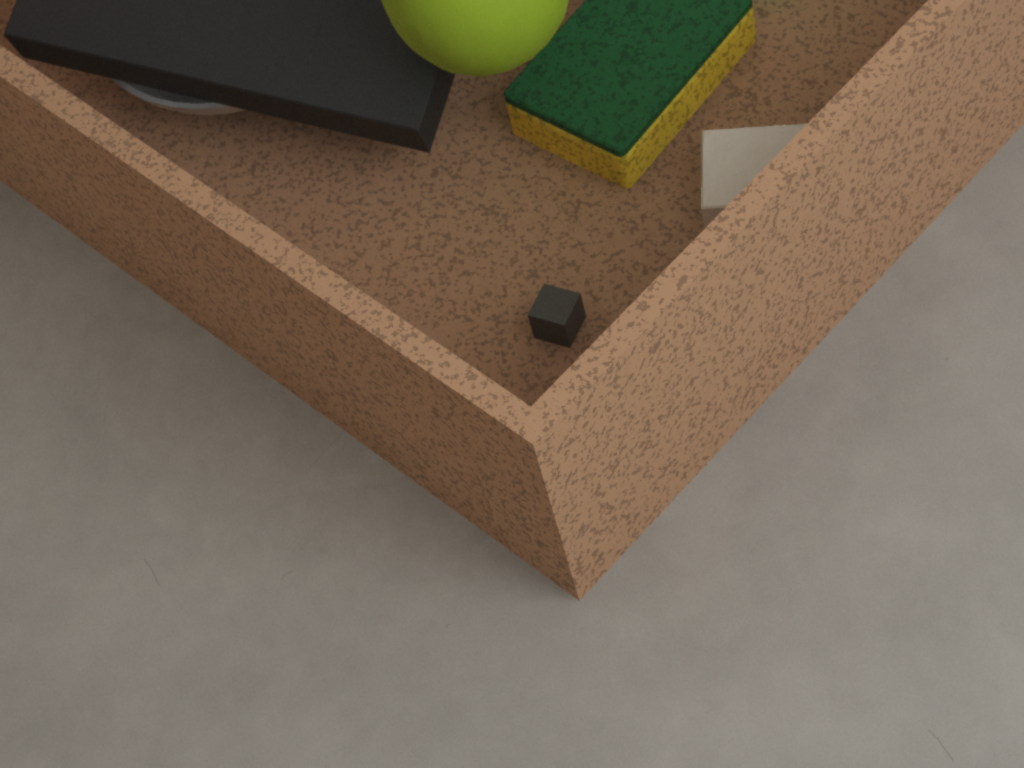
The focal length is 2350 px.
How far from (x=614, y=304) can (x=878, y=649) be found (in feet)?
0.660

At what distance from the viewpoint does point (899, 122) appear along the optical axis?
3.104 feet

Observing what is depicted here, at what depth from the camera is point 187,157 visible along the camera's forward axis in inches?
43.76

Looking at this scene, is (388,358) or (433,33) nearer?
(388,358)

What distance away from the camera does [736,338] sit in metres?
0.934

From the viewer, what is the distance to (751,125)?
106.6cm

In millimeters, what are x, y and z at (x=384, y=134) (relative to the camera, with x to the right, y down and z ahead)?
(-57, -112, 1051)

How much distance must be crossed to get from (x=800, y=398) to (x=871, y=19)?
20.9 cm

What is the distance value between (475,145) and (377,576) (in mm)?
226

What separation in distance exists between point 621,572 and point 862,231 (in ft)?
0.569

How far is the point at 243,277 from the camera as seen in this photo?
0.957m

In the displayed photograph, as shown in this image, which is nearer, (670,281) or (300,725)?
(670,281)

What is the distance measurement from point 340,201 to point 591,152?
0.395 ft

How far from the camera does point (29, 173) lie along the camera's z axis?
1.078 metres

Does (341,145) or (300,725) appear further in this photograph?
(341,145)

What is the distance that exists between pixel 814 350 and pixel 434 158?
0.208 m

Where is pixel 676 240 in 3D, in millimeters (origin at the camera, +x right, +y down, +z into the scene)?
(73, -63, 1037)

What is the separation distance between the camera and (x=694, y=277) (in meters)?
0.880

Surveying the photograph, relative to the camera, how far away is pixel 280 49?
105.4 centimetres

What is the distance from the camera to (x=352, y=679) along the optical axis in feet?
3.105

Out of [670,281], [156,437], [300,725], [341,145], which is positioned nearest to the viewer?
[670,281]

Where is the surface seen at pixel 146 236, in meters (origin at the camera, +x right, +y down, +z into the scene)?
(-0.158, -0.064, 1.015)

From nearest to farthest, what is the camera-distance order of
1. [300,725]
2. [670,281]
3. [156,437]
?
[670,281], [300,725], [156,437]
